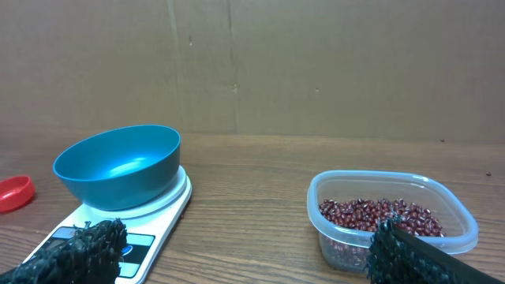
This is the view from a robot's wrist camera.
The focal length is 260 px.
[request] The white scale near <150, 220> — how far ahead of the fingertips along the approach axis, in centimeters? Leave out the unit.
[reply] 19.4
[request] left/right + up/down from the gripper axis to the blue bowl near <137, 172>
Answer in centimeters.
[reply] left: 13.7, then down: 9.1
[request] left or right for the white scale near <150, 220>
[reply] left
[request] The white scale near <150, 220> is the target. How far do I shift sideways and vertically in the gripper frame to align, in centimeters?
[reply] left: 13.5, then down: 16.8
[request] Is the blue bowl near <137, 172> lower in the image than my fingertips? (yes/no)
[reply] no
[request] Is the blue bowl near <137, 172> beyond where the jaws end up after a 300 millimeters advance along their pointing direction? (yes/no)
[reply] no
